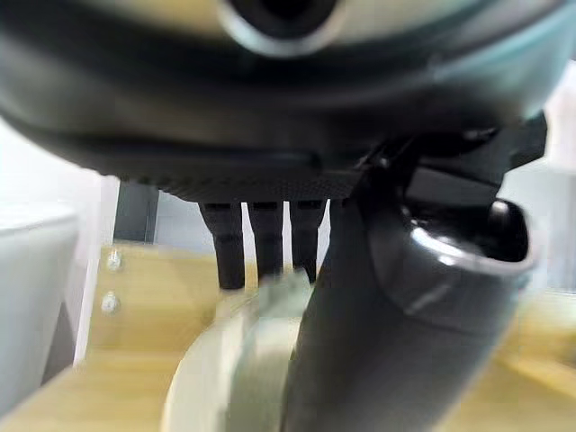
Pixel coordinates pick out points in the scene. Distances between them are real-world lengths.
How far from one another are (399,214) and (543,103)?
0.136 ft

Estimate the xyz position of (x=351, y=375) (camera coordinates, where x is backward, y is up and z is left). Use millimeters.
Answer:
(-76, -41, -14)

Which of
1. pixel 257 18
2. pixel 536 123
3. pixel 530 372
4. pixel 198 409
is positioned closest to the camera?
pixel 257 18

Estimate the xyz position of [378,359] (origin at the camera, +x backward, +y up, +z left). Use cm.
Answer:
(-7.0, -3.4, -2.0)

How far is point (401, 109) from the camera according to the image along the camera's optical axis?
0.054 metres

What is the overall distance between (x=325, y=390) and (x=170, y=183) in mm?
74

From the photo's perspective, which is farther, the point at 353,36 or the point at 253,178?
the point at 253,178

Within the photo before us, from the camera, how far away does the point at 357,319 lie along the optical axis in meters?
0.071

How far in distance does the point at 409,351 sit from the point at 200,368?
8.4cm

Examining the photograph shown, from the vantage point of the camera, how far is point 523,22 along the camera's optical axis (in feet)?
0.151

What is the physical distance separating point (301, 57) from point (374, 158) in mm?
29

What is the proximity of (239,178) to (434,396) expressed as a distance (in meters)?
0.076

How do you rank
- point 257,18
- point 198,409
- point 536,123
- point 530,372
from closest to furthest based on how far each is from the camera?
1. point 257,18
2. point 536,123
3. point 198,409
4. point 530,372

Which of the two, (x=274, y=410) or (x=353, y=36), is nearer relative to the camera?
(x=353, y=36)

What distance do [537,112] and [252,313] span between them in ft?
0.364

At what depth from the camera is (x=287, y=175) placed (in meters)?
0.068

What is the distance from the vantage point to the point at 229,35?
0.045 metres

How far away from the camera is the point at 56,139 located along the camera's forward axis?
0.181ft

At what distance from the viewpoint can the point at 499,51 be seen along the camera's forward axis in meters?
0.048

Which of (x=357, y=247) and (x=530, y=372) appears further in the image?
(x=530, y=372)

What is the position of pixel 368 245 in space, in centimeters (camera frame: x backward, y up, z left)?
(-6.6, -0.4, -1.6)

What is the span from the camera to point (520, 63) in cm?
5.1

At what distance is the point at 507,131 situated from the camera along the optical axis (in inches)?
2.50
